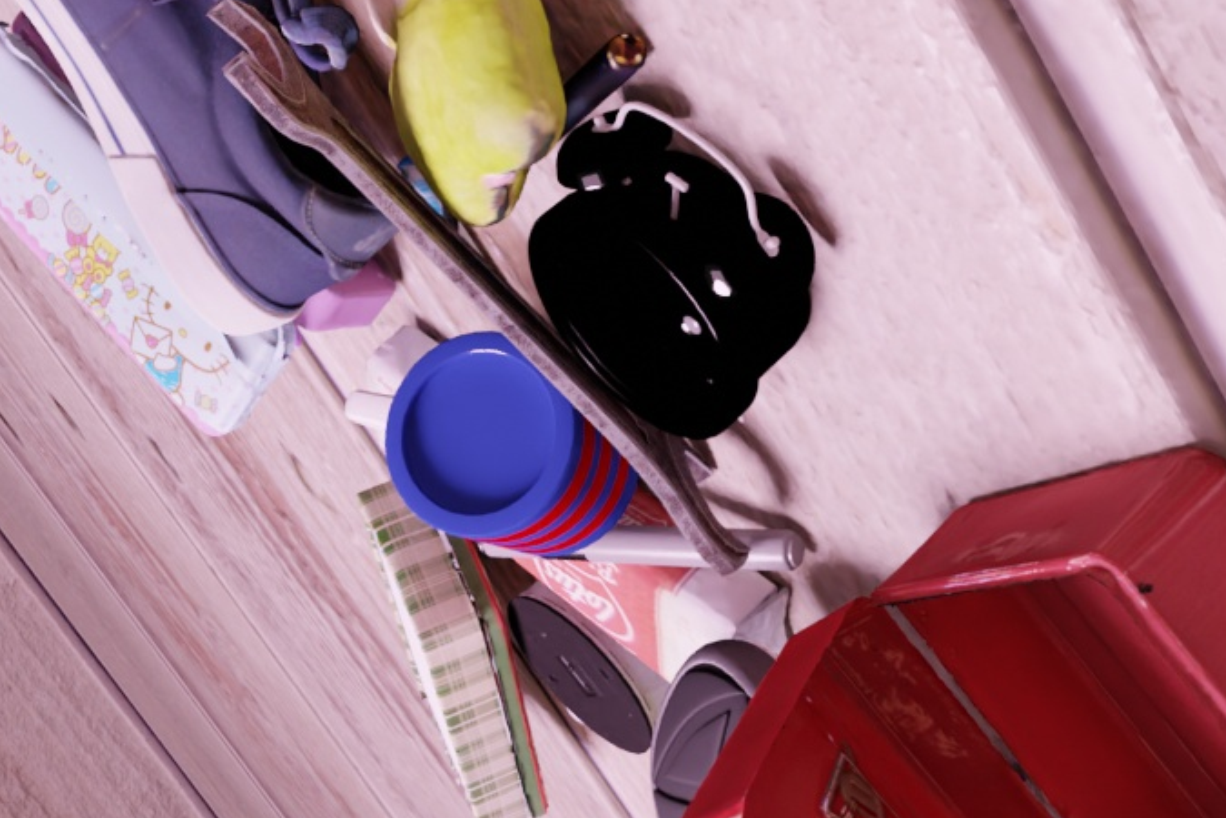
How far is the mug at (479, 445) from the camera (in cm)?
63.6
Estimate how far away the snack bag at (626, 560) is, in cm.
72.3
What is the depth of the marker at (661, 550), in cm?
65.0
